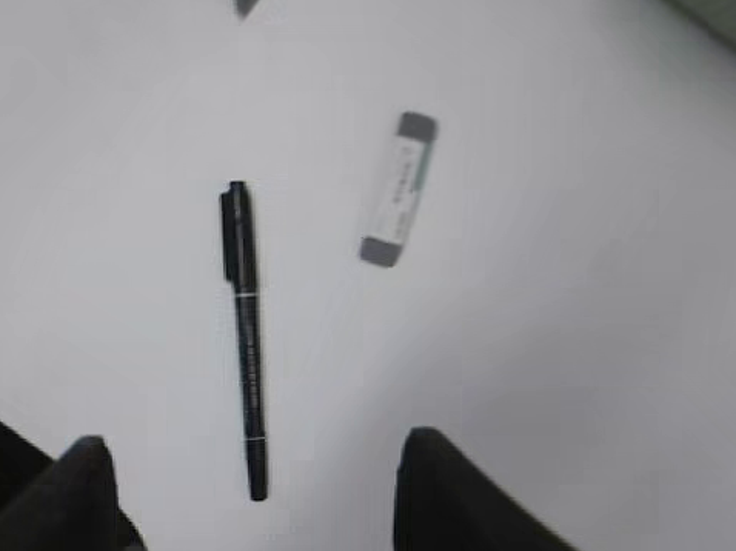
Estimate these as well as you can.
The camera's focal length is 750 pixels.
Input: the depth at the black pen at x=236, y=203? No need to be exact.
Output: 31 centimetres
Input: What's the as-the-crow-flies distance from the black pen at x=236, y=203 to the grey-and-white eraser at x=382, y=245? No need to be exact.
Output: 6 centimetres
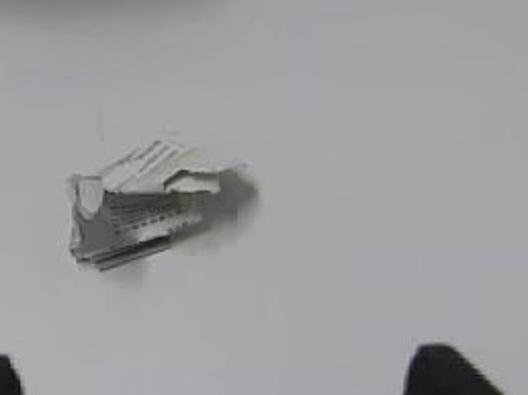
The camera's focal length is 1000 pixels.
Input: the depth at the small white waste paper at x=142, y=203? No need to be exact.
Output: 41 centimetres
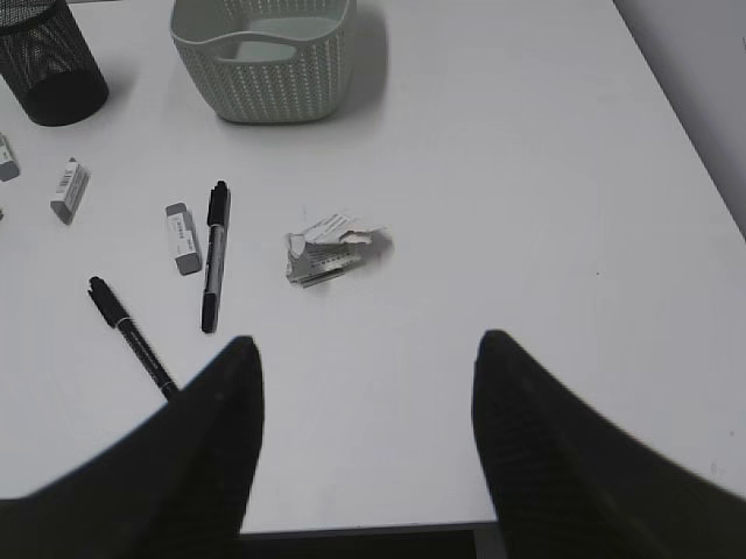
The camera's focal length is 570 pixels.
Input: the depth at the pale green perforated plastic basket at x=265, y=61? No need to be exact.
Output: 45 centimetres
